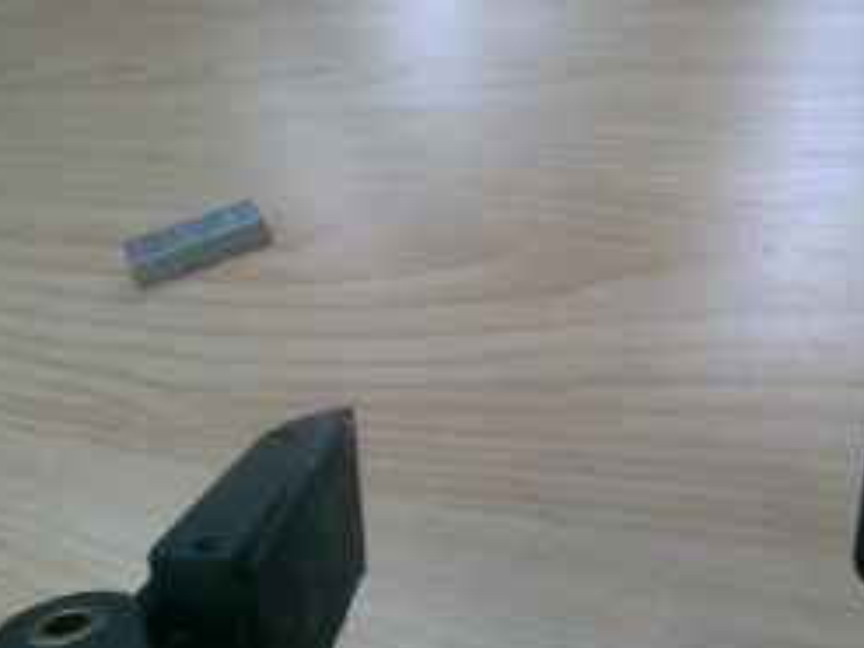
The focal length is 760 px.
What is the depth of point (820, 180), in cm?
20.0
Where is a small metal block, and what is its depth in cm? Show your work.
Pixel: (204, 239)
Edges: (131, 268), (259, 221)
Span in the image = sqrt((259 - 131)^2 + (268 - 221)^2) = 136 px
True span: about 3.5 cm
Depth = focal length * true span / span in the image = 760 * 3.5 / 136 = 19.6 cm
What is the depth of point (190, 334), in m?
0.188
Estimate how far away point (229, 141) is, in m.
0.257
